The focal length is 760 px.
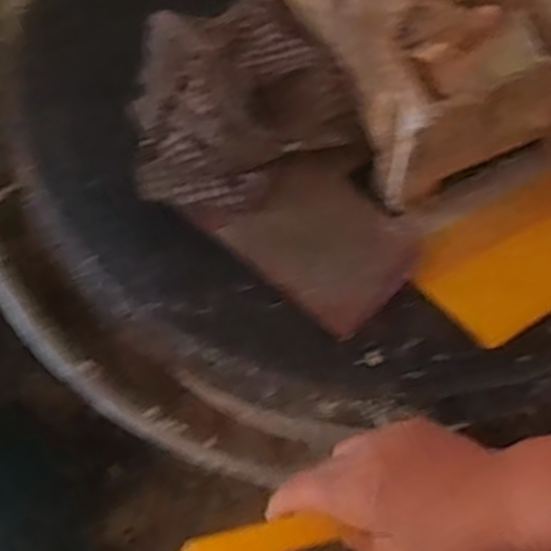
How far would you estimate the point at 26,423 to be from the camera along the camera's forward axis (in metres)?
1.20

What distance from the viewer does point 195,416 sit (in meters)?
0.59

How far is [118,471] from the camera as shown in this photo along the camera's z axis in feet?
4.07

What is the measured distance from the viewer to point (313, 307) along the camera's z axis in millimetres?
576

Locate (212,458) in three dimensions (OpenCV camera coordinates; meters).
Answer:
(-0.049, 0.140, 0.581)

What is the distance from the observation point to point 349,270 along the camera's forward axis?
583 millimetres

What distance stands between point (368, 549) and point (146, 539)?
89.6cm

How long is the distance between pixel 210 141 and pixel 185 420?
0.22 metres

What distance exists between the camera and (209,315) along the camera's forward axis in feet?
1.92

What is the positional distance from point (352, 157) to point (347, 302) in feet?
0.38

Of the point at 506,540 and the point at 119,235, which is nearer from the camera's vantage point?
the point at 506,540

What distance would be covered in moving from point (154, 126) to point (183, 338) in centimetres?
17.1

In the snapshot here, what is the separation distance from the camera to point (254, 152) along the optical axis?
588mm

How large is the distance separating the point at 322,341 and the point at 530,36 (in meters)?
0.28

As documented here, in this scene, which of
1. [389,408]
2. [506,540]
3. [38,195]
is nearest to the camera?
[506,540]

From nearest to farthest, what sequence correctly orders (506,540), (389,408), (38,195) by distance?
(506,540)
(389,408)
(38,195)

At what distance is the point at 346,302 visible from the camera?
0.58 m

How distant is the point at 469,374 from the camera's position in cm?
56.5

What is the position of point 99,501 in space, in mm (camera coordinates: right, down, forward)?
(-283, 362, 1217)

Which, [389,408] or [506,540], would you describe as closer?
[506,540]

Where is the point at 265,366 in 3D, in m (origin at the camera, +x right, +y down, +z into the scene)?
(-0.008, 0.069, 0.580)

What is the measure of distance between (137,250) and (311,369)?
16.3 cm

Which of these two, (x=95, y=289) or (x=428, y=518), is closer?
(x=428, y=518)
